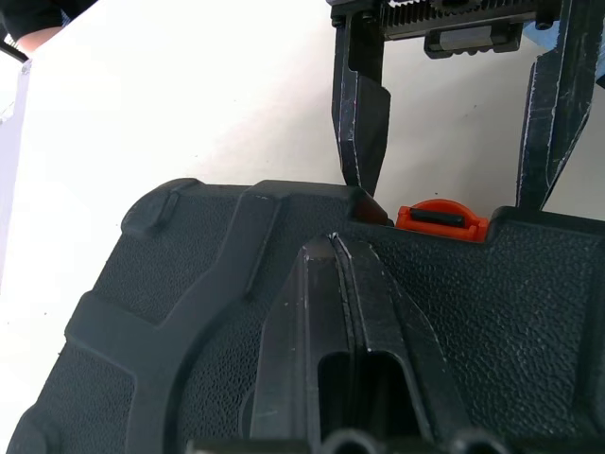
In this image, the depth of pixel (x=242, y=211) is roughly 0.129 meters.
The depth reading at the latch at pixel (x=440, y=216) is 0.112 meters.
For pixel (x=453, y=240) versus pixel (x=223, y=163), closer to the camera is pixel (x=453, y=240).
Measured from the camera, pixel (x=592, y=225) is 0.089 meters away.
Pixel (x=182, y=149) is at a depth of 0.259 meters.
